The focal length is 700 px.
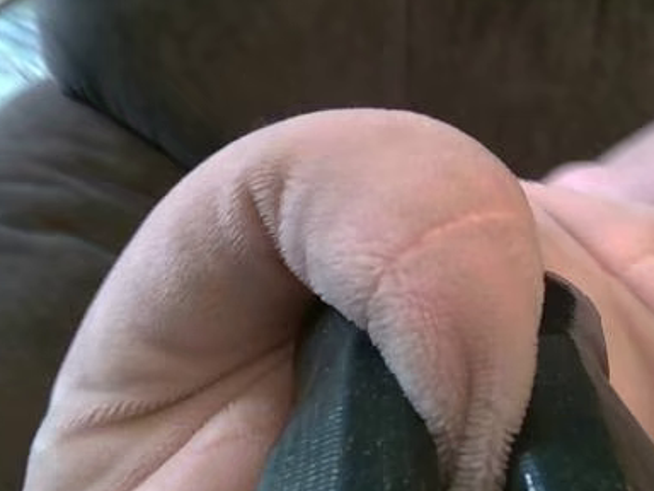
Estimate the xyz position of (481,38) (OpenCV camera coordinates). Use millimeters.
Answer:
(117, -158, 518)

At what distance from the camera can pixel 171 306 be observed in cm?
8.8

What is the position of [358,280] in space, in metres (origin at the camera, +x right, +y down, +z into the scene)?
(0.003, 0.003, 0.066)

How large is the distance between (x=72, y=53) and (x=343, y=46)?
0.692ft

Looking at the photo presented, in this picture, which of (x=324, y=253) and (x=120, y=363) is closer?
(x=324, y=253)

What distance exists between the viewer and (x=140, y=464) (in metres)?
0.091

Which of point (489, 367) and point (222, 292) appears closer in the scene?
point (489, 367)

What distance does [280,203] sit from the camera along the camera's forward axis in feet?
0.255

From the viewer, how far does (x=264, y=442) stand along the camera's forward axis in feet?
0.297

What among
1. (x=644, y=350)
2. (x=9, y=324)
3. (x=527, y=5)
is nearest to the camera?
(x=644, y=350)

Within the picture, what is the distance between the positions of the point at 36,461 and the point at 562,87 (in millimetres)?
510

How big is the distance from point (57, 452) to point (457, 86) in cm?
47.6

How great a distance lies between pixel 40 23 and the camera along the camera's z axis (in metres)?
0.565

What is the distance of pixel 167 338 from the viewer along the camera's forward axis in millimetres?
91

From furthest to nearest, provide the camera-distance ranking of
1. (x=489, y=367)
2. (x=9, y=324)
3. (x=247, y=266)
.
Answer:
(x=9, y=324) > (x=247, y=266) > (x=489, y=367)

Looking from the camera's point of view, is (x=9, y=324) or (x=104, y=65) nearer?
(x=9, y=324)

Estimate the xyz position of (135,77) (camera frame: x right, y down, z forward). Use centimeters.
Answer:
(-14.3, -12.6, 53.1)

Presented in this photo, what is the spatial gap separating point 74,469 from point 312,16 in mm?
461

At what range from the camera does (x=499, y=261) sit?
0.065m

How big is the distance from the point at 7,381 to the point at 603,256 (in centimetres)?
31.9

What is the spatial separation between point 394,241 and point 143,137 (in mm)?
516

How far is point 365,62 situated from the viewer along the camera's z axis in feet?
1.697

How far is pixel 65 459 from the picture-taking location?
0.305 feet
